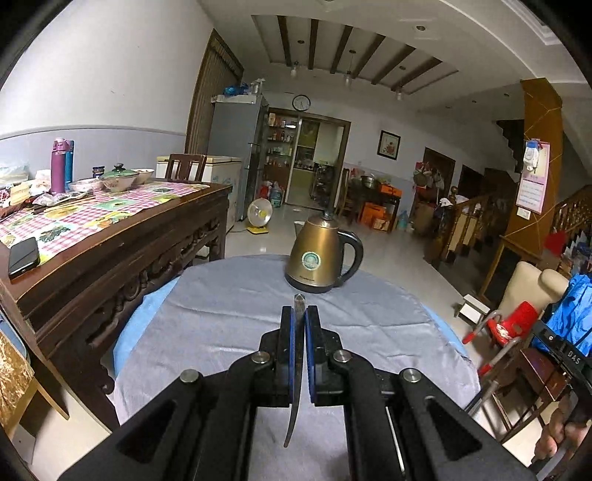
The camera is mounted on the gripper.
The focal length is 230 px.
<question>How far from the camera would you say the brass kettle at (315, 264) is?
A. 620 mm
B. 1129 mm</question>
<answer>A.</answer>
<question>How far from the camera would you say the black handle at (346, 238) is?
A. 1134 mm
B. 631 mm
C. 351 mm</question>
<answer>B.</answer>
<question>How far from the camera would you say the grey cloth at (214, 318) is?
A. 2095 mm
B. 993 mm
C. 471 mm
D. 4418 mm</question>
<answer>C.</answer>
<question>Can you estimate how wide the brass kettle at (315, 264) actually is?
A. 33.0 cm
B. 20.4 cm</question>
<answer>B.</answer>
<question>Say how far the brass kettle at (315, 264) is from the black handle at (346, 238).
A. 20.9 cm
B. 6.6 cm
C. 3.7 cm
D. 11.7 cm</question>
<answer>D.</answer>
